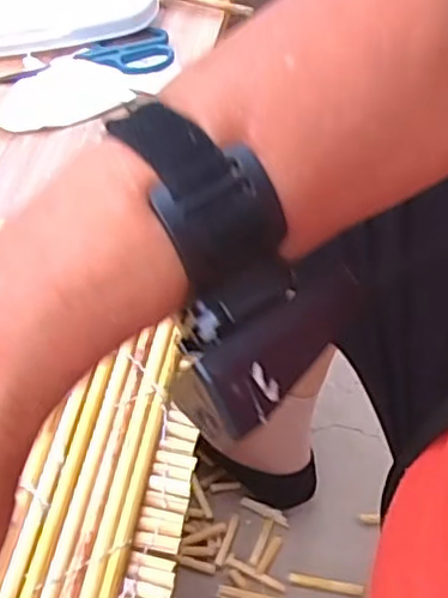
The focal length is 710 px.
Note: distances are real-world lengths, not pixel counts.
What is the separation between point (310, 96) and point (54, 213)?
3.31 inches

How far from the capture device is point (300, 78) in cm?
21.1

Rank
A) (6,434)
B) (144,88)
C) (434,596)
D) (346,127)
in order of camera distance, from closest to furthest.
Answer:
1. (6,434)
2. (346,127)
3. (434,596)
4. (144,88)

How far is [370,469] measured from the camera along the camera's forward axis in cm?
74.8

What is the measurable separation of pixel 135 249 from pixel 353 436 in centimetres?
61.0

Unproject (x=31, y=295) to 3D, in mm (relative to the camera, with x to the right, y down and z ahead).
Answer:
(-52, -1, 189)

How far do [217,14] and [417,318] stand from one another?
0.466 metres

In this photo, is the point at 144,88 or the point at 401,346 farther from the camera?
the point at 144,88

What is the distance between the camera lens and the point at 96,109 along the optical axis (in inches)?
25.13

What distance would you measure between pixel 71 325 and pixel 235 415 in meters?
0.060

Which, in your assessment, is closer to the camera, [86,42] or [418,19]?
[418,19]

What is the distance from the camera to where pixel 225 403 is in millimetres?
218

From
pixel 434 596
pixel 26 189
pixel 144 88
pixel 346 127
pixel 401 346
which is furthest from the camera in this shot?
pixel 144 88

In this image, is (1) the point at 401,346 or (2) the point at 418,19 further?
(1) the point at 401,346

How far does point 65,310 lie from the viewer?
190mm

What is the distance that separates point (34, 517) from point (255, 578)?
34.8 centimetres

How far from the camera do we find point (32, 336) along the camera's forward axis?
0.189 metres

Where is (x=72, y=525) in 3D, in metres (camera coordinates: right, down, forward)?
(-0.081, 0.121, 0.384)

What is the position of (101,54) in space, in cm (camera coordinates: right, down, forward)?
(-12.3, -24.6, 69.3)

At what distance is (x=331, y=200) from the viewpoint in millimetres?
227

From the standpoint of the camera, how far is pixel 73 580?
0.368 m

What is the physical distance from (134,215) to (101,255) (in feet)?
0.051

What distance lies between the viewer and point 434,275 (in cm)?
47.5
